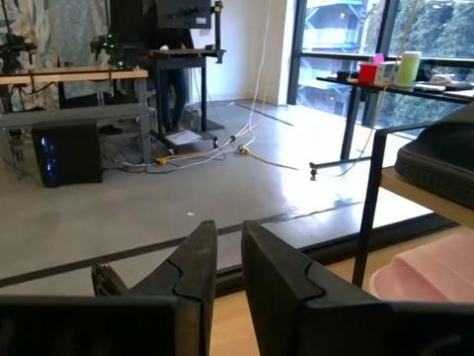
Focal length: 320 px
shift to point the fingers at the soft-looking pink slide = Right: 233 mm, then down: 128 mm
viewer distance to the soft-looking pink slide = 302 mm
